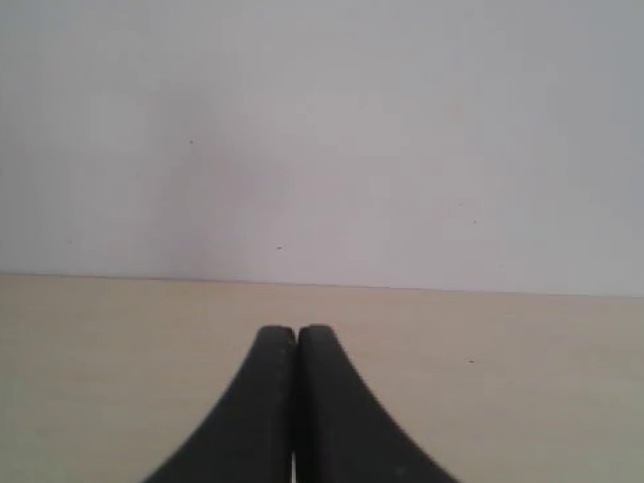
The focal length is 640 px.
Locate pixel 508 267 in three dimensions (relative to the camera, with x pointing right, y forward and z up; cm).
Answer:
(19.5, 69.3, -2.7)

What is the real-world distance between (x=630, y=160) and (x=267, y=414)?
25.04 inches

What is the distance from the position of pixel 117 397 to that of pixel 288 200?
26.6 centimetres

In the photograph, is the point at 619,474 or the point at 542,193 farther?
the point at 542,193

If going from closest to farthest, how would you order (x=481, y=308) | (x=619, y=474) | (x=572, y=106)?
(x=619, y=474), (x=572, y=106), (x=481, y=308)

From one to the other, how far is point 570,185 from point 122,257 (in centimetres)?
48.6

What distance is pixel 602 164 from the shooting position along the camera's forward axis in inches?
25.21

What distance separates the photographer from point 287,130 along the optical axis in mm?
659

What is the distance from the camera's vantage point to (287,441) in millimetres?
89

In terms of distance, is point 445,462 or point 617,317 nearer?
point 445,462

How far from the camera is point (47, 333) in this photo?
24.57 inches

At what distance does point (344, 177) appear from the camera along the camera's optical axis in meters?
0.67

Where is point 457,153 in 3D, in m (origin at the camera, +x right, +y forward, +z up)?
(0.136, 0.650, 0.088)

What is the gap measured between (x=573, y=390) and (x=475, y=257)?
0.613 ft

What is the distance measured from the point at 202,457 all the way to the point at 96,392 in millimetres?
499

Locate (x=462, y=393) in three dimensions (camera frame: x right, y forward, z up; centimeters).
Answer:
(11.2, 53.6, -12.1)

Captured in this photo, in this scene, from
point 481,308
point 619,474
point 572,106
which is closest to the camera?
point 619,474

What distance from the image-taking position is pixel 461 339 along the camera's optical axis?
61.4cm

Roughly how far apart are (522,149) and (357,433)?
23.73 inches

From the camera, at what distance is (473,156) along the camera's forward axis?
64.9 centimetres

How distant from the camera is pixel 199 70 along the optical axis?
64.6 centimetres

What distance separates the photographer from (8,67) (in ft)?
2.19

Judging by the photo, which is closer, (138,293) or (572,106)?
(572,106)
